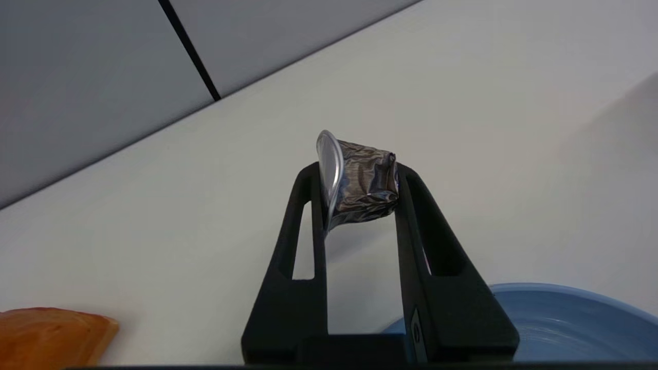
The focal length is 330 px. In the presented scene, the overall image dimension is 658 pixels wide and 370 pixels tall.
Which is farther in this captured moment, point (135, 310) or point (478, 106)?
point (478, 106)

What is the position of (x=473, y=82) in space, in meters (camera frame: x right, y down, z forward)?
(0.086, -0.066, 0.204)

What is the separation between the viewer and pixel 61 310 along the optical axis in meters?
0.134

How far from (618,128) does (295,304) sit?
0.729 ft

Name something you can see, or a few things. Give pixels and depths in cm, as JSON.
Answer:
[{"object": "coffee capsule", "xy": [362, 186], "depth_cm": 10.7}, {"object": "orange packet", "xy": [52, 334], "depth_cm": 12.1}]

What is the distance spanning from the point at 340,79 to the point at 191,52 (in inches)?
3.35

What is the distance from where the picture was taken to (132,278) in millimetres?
163

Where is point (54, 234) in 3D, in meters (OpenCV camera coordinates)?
(-0.145, 0.023, 0.170)

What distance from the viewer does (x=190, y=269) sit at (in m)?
0.164

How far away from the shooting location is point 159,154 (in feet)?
0.610

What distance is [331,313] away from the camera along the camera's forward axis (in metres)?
0.157

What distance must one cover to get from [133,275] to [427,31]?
0.739 ft

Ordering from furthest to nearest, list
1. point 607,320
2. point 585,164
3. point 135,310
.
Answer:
point 585,164 > point 135,310 > point 607,320

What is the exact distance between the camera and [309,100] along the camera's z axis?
19.9 cm

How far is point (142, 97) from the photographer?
6.63 inches

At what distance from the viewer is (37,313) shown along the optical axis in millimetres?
125

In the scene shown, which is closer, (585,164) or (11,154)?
(11,154)

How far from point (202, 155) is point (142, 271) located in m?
0.067
